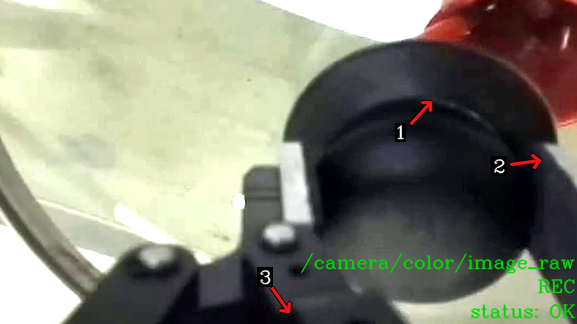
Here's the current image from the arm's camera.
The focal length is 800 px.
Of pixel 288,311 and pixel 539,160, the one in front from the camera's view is pixel 288,311.
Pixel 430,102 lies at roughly 6.5 inches from the camera.
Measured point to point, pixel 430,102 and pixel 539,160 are 1.0 inches apart.
